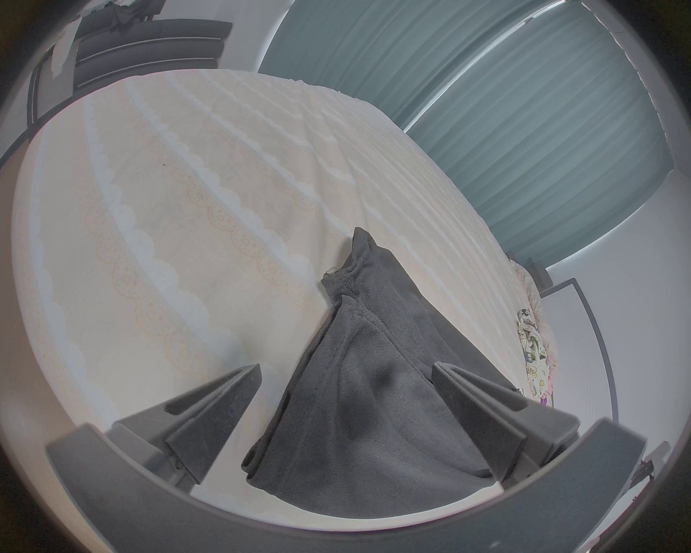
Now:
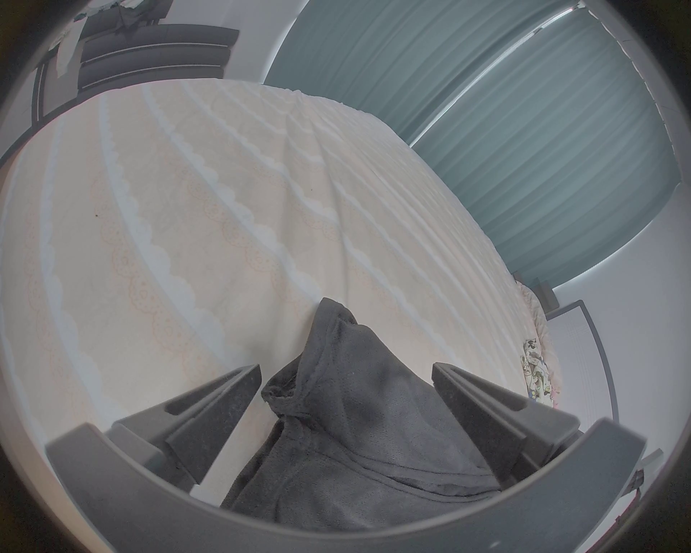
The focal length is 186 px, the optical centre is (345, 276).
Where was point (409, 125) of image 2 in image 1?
[402, 112]
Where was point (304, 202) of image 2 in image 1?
[327, 170]
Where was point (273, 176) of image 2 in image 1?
[301, 150]
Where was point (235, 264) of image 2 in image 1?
[287, 206]
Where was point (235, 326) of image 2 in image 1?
[293, 245]
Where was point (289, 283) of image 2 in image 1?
[327, 222]
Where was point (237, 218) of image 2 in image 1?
[282, 177]
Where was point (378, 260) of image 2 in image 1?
[387, 217]
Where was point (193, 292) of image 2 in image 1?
[259, 221]
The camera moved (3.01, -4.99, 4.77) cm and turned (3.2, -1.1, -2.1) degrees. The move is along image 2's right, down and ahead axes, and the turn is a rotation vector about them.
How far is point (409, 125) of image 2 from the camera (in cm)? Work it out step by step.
In image 1: (402, 112)
Lens distortion: too large to triangulate
Depth ≈ 108.3 cm
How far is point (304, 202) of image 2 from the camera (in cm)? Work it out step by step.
In image 1: (327, 170)
Lens distortion: too large to triangulate
Depth ≈ 19.0 cm
